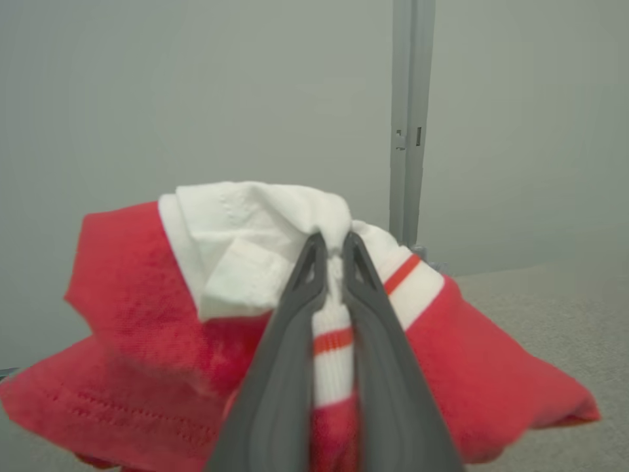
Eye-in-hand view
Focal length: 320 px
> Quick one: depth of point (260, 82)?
It's 447 millimetres away.
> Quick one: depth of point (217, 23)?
It's 403 millimetres away.
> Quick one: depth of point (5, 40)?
It's 390 millimetres away.
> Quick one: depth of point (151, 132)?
It's 466 millimetres away.
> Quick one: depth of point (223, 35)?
It's 410 millimetres away.
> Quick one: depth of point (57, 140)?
It's 457 millimetres away.
